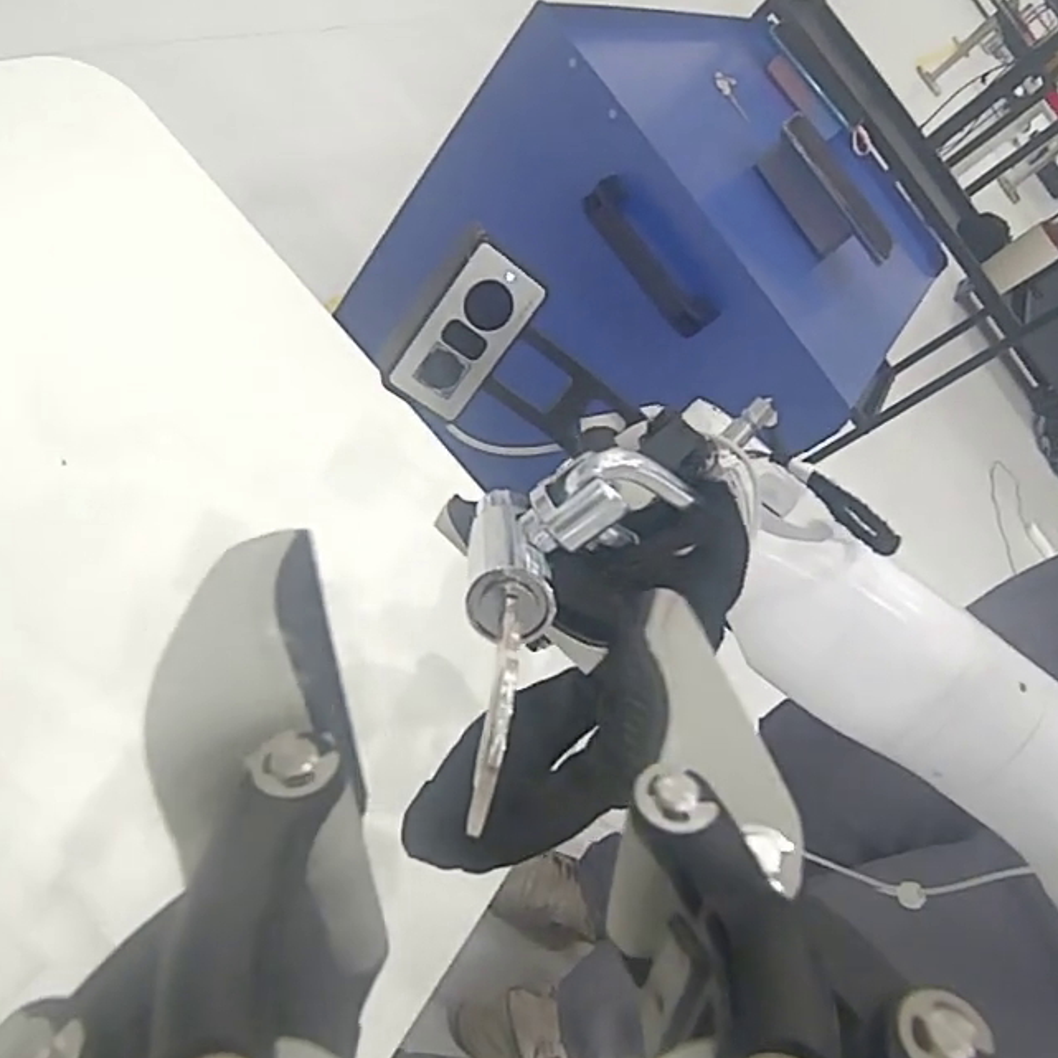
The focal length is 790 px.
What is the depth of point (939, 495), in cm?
312.3
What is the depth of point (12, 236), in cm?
44.9
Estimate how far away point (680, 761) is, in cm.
10.2
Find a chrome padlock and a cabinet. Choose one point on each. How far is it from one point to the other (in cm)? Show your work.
Chrome padlock: pixel (502, 552), depth ≈ 16.6 cm
Cabinet: pixel (626, 213), depth ≈ 63.2 cm
Gap in the image plane ≈ 31.8 cm
Depth gap = 63.2 - 16.6 = 46.6 cm
Total distance = √(gap in the image plane² + depth gap²) = √(31.8² + 46.6²) = 56.4 cm
